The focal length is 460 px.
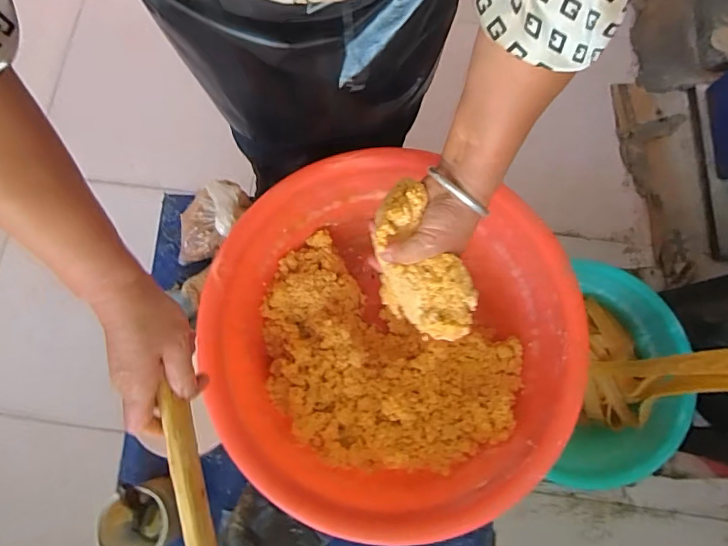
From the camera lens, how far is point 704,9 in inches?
54.01

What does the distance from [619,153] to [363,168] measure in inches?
40.34

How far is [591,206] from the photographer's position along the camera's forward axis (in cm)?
126.7

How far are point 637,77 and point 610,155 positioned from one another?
280 millimetres

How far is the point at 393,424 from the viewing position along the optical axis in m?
0.558

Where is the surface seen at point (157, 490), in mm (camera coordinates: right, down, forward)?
(-252, 264, 574)

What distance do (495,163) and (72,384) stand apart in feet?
3.679

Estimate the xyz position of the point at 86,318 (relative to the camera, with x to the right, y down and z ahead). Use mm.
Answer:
(-708, 116, 1184)

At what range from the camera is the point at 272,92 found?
21.80 inches

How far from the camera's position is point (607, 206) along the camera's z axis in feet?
4.078

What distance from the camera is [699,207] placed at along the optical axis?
1.224 metres

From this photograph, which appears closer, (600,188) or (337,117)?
(337,117)

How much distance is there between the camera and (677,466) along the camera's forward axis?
1078 mm

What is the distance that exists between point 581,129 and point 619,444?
864mm

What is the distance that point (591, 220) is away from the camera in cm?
125.5

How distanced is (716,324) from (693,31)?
3.096ft

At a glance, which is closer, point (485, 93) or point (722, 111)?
point (485, 93)

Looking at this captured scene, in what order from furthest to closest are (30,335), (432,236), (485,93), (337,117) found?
(30,335), (337,117), (432,236), (485,93)

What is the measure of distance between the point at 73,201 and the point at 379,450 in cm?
40.5

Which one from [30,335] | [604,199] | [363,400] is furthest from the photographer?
[604,199]

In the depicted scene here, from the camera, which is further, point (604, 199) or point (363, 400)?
point (604, 199)

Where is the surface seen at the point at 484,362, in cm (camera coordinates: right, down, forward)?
(15.9, 11.8, 61.5)

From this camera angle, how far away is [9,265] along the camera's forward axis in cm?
116.3
